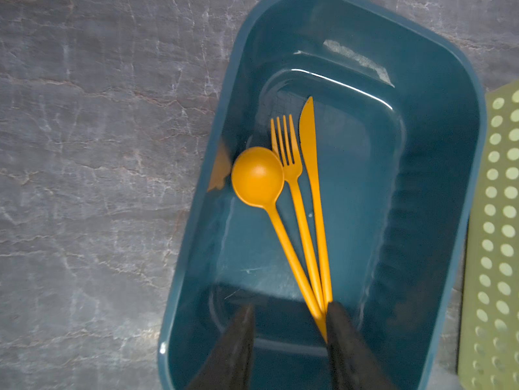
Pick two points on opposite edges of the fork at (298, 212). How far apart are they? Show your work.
True size ≈ 14.8 cm
Edge pixels: (278, 117), (317, 302)
Size in the image = √((317 - 278)² + (302 - 117)²) = 189 px
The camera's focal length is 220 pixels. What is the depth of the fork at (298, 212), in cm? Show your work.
Depth = focal length · true size / size in the image = 220 · 14.8 / 189 = 17.2 cm
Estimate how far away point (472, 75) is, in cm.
13.5
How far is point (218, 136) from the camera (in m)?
0.115
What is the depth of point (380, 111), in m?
0.192
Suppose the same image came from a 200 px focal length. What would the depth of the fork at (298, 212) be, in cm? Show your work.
Depth = focal length · true size / size in the image = 200 · 14.8 / 189 = 15.7 cm
